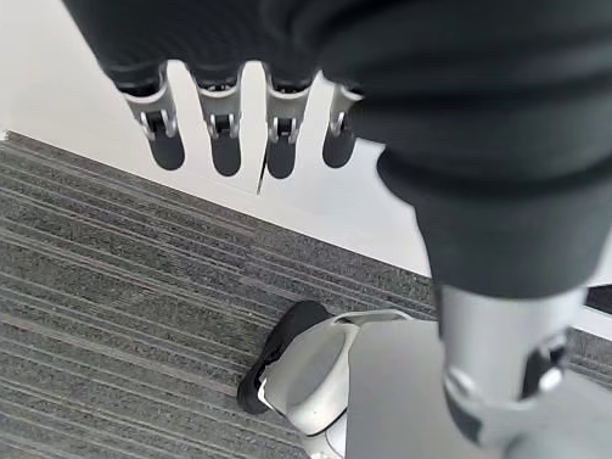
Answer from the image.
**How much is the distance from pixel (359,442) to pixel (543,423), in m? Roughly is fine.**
0.08 metres

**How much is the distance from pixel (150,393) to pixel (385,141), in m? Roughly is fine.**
0.55 metres

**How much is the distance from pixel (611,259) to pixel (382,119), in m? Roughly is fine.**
0.41 metres

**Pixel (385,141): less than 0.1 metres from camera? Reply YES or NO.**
YES

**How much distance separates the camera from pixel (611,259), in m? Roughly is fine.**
0.37 metres

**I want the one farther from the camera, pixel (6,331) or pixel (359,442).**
Pixel (6,331)

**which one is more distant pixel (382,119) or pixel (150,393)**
Pixel (150,393)

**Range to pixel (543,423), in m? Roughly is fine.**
0.11 metres

